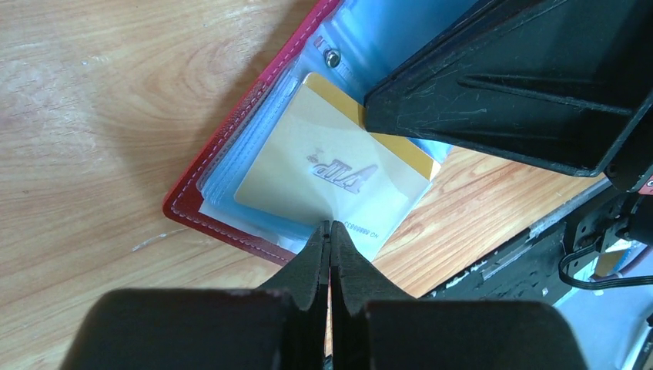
How big is the sideways gap from the hand to the card holder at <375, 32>, and which way? I need it in centimetres. Return JSON. Positive means right.

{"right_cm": 1.7}

How big is the gap between the gripper tips and the tan credit card at <325, 175>? I need it in centimetres. Return JSON.

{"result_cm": 2.7}

What's the forward offset of the card holder from the fingertips along the tool axis? I need it in centimetres. Return JSON.

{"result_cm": 4.2}

